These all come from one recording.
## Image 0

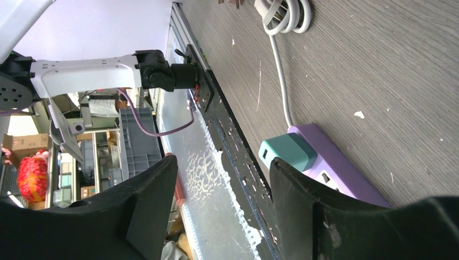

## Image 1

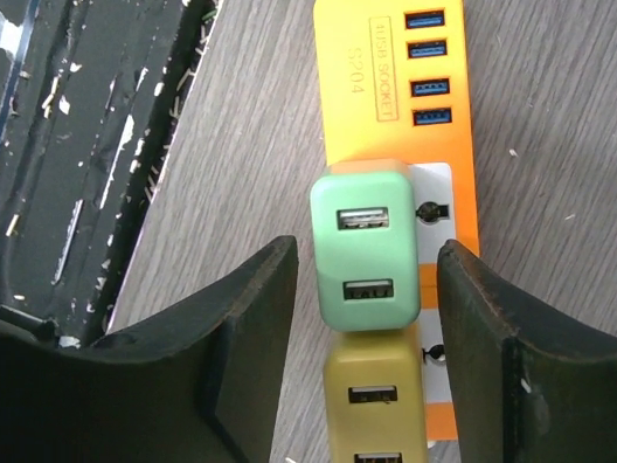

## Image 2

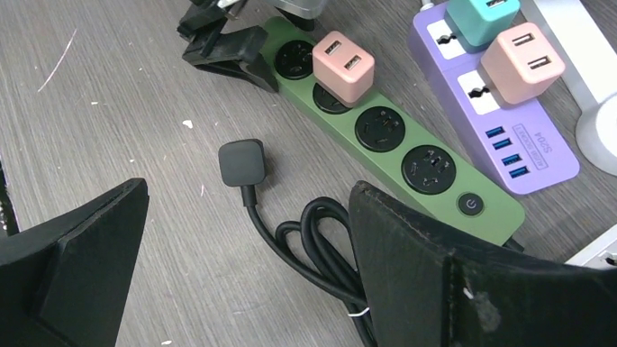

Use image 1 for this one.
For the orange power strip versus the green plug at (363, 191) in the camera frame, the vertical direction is up.
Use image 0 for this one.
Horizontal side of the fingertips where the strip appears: right
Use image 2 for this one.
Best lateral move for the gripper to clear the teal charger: left.
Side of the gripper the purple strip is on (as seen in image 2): right
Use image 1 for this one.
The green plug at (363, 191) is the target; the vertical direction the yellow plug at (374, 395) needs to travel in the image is up.
